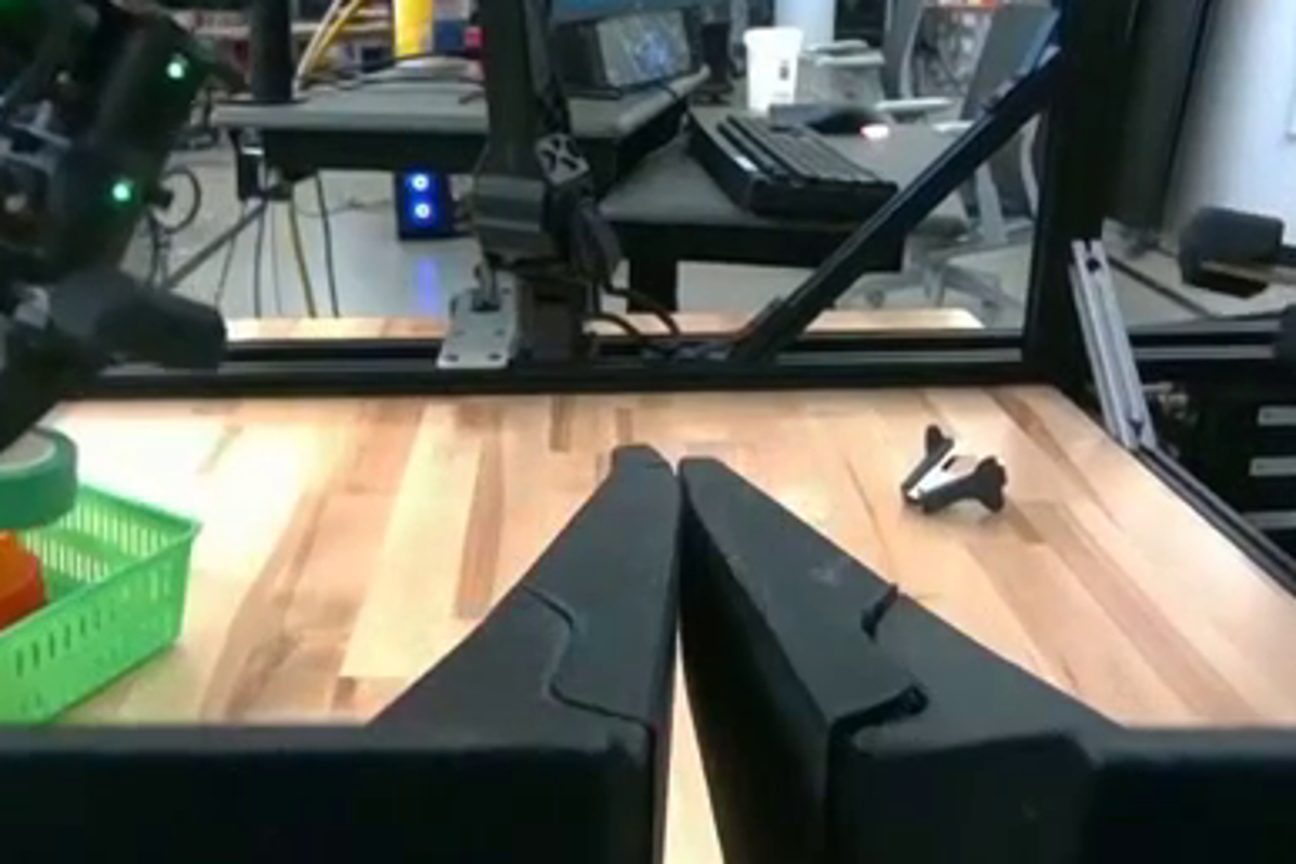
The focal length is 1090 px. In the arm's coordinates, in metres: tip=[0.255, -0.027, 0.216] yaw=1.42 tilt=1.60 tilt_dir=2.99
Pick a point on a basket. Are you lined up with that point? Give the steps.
Basket: pixel (18, 674)
Spot straight below the gripper: below the image
Offset right in the image ≈ -0.229 m
Offset up in the image ≈ 0.251 m
Image right, in the arm's axes = (cos(yaw), sin(yaw)) = (cos(1.42), sin(1.42)) = (0.150, 0.989)
Image up, in the arm's axes = (-sin(yaw), cos(yaw)) = (-0.989, 0.150)
Move = offset right × image right + offset up × image up = -0.229 × (0.150, 0.989) + 0.251 × (-0.989, 0.150) = (-0.283, -0.189) m
Target = tip + move = (0.255, -0.027) + (-0.283, -0.189) = (-0.028, -0.216) m
Distance to move = √((-0.283)² + (-0.189)²) = 0.340 m
Lined up (within 0.02 m)? 0.340 ≥ 0.02, so no
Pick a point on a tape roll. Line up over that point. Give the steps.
Tape roll: pixel (5, 497)
Spot straight below the gripper: below the image
Offset right in the image ≈ -0.253 m
Offset up in the image ≈ 0.306 m
Image right, in the arm's axes = (cos(yaw), sin(yaw)) = (cos(1.42), sin(1.42)) = (0.150, 0.989)
Image up, in the arm's axes = (-sin(yaw), cos(yaw)) = (-0.989, 0.150)
Move = offset right × image right + offset up × image up = -0.253 × (0.150, 0.989) + 0.306 × (-0.989, 0.150) = (-0.341, -0.204) m
Target = tip + move = (0.255, -0.027) + (-0.341, -0.204) = (-0.086, -0.231) m
Distance to move = √((-0.341)² + (-0.204)²) = 0.397 m
Lined up to begin with (within 0.02 m)? 0.397 ≥ 0.02, so no
